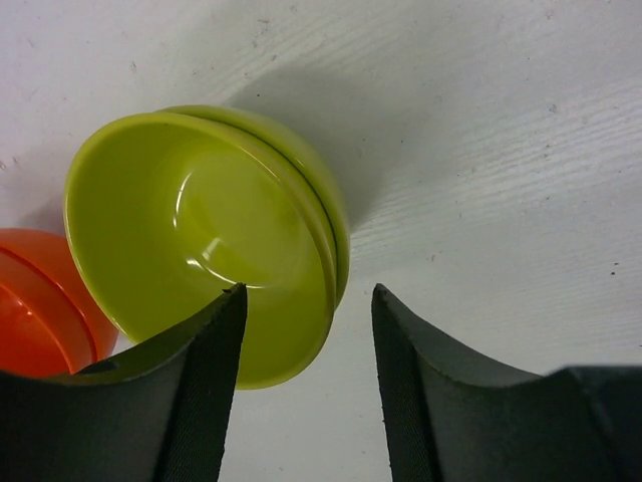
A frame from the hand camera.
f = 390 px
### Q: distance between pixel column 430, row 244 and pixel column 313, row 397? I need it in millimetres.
149 mm

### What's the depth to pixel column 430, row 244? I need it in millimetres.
199 mm

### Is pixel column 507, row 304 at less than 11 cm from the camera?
No

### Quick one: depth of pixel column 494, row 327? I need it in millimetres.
213 mm

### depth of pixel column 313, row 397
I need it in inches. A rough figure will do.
11 in

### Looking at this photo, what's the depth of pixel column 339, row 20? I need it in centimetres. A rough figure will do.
16 cm

